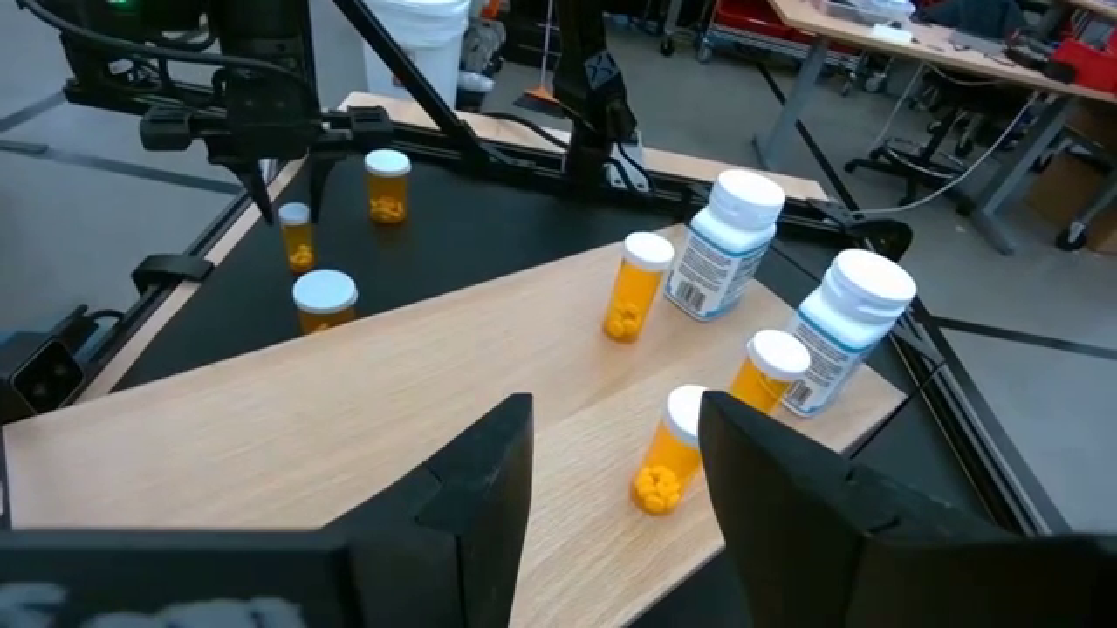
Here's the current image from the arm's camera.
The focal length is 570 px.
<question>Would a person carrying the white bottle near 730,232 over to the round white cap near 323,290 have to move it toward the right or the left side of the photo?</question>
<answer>left</answer>
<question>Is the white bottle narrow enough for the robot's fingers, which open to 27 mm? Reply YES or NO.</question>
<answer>NO</answer>
